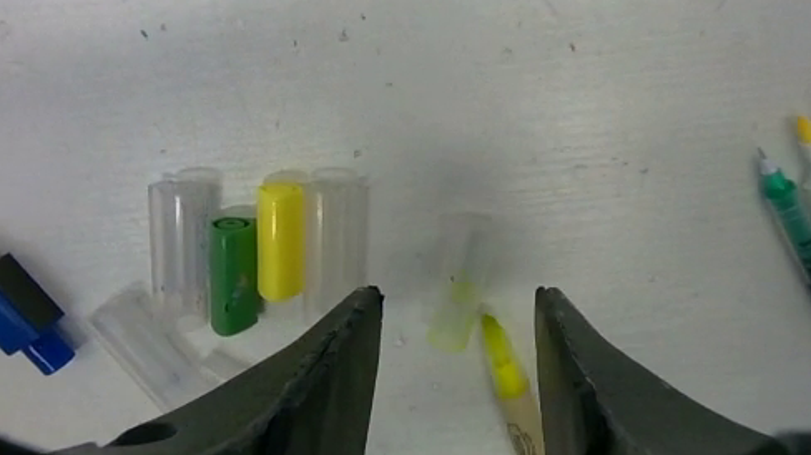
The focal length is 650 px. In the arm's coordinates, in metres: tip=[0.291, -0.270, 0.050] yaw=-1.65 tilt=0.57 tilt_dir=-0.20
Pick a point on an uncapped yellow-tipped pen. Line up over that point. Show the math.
Uncapped yellow-tipped pen: at (521, 410)
Where the gripper would land: (461, 244)
Gap right in the image ≈ 0.018 m
Gap up in the image ≈ -0.056 m
Image right, in the arm's axes = (cos(yaw), sin(yaw)) = (cos(-1.65), sin(-1.65)) = (-0.079, -0.997)
Image up, in the arm's axes = (-sin(yaw), cos(yaw)) = (0.997, -0.079)
Move = gap right * image right + gap up * image up = 0.018 * (-0.079, -0.997) + (-0.056) * (0.997, -0.079) = (-0.057, -0.014) m
New position = tip + move = (0.291, -0.270) + (-0.057, -0.014) = (0.234, -0.284) m
Distance to move = sqrt((-0.057)^2 + (-0.014)^2) = 0.059 m
Lined up already (within 0.02 m)? 0.059 >= 0.02, so no
